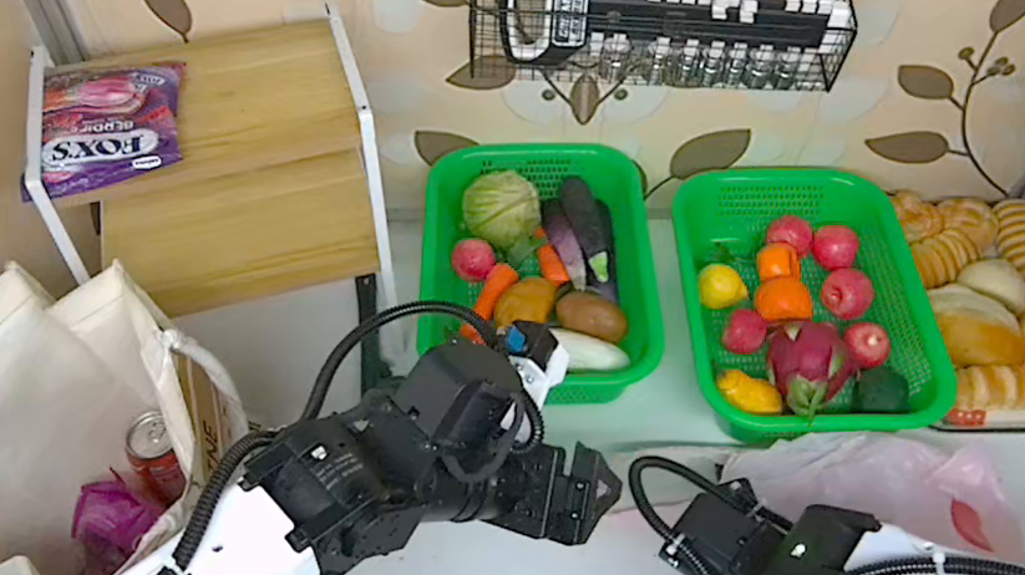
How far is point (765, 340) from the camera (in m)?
1.04
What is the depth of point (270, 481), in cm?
50.1
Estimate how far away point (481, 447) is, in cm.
57.0
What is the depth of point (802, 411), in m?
0.90
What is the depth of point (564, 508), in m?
0.64
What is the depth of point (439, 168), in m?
1.17
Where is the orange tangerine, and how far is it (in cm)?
(784, 298), 106.2 cm
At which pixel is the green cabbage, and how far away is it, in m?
(502, 204), 1.117 m
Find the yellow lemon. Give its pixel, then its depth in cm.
(720, 286), 109.1 cm
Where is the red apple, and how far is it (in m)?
(848, 295), 1.069 m
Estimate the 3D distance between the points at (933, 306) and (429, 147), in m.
0.64
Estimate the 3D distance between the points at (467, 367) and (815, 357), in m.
0.55
